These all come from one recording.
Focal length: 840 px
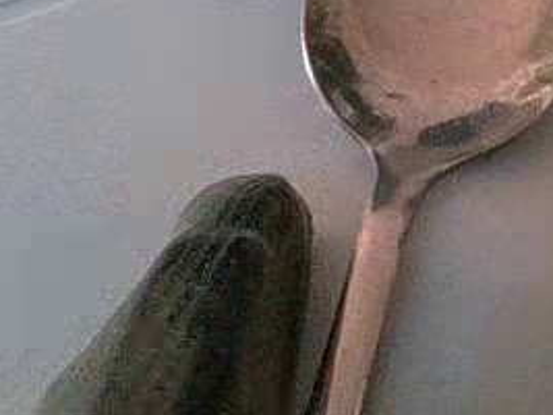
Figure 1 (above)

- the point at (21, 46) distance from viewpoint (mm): 129
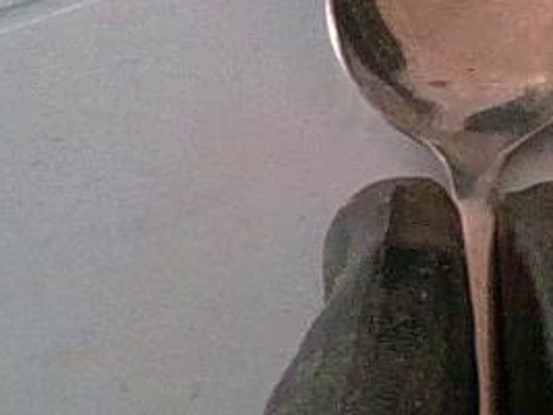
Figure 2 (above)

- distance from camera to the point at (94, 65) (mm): 127
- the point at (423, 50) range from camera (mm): 116
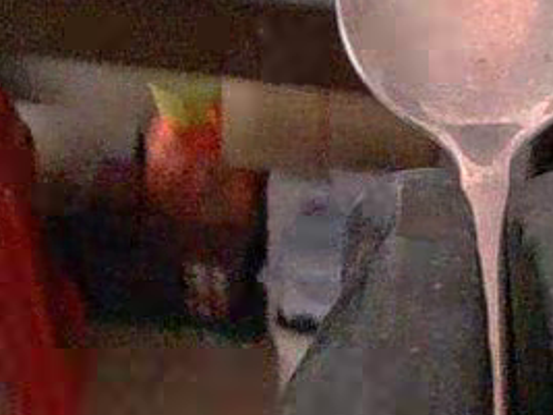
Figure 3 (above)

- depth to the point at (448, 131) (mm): 109
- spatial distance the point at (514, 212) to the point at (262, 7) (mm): 530
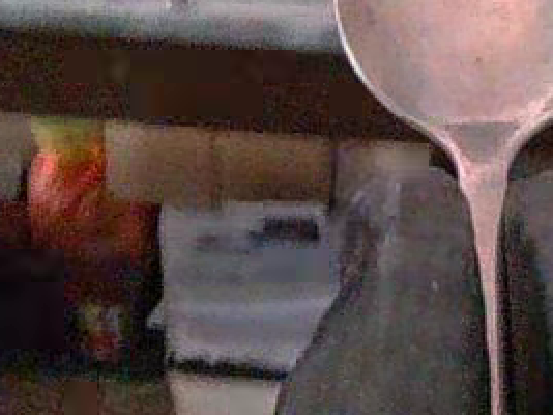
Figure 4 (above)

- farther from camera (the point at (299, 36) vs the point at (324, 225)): point at (324, 225)
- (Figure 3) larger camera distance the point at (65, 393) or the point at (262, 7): point at (65, 393)
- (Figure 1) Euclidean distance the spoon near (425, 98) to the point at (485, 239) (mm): 23
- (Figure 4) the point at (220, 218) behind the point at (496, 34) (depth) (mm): 1044
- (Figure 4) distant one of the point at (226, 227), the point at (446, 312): point at (226, 227)
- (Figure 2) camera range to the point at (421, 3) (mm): 116
